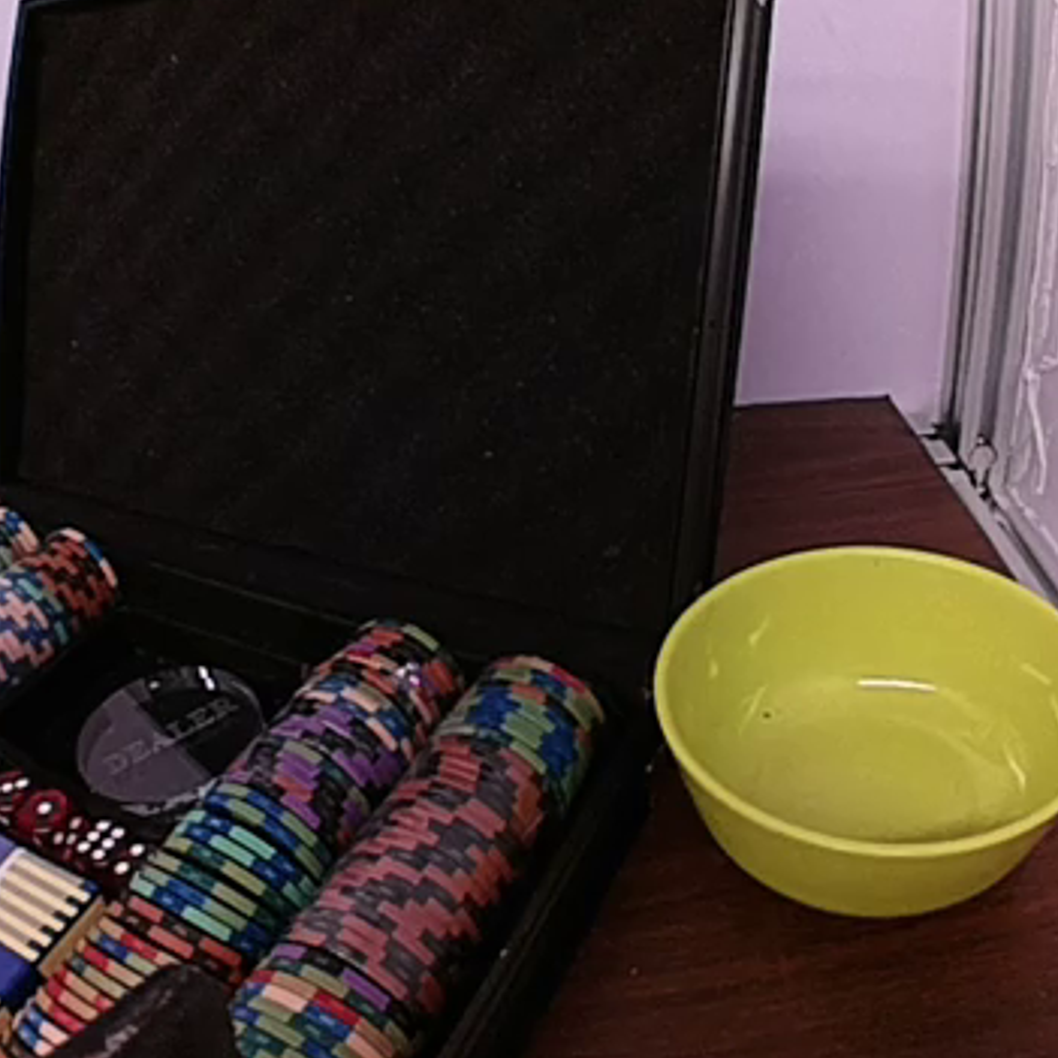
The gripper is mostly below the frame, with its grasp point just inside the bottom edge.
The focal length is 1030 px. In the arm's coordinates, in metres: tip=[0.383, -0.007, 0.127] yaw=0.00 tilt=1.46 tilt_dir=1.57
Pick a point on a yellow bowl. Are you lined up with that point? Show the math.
Yellow bowl: pixel (884, 718)
Spot straight below the gripper: below the picture
Offset right in the picture ≈ 0.061 m
Offset up in the picture ≈ 0.158 m
Picture right, in the arm's axes = (cos(yaw), sin(yaw)) = (cos(0.00), sin(0.00)) = (1.000, 0.000)
Picture up, in the arm's axes = (-sin(yaw), cos(yaw)) = (0.000, 1.000)
Move = offset right · picture right + offset up · picture up = 0.061 · (1.000, 0.000) + 0.158 · (0.000, 1.000) = (0.061, 0.158) m
Target = tip + move = (0.383, -0.007) + (0.061, 0.158) = (0.444, 0.151) m
Length of the move = √(0.061² + 0.158²) = 0.169 m
Lined up (within 0.02 m)? 0.169 ≥ 0.02, so no
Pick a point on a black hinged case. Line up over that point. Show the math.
Black hinged case: pixel (375, 215)
Spot straight below the gripper: below the picture
Offset right in the picture ≈ -0.080 m
Offset up in the picture ≈ 0.241 m
Picture right, in the arm's axes = (cos(yaw), sin(yaw)) = (cos(0.00), sin(0.00)) = (1.000, 0.000)
Picture up, in the arm's axes = (-sin(yaw), cos(yaw)) = (0.000, 1.000)
Move = offset right · picture right + offset up · picture up = -0.080 · (1.000, 0.000) + 0.241 · (0.000, 1.000) = (-0.080, 0.241) m
Target = tip + move = (0.383, -0.007) + (-0.080, 0.241) = (0.303, 0.234) m
Length of the move = √((-0.080)² + 0.241²) = 0.254 m
Lined up before moving (within 0.02 m)? 0.254 ≥ 0.02, so no
